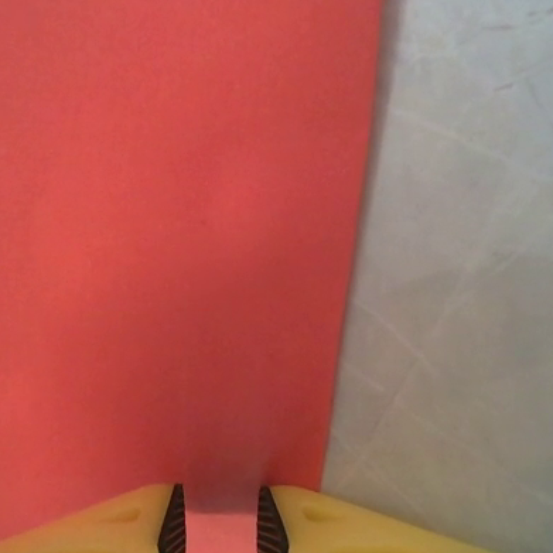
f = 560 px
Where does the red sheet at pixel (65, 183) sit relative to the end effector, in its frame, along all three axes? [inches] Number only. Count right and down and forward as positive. -0.9, -2.0, 0.6
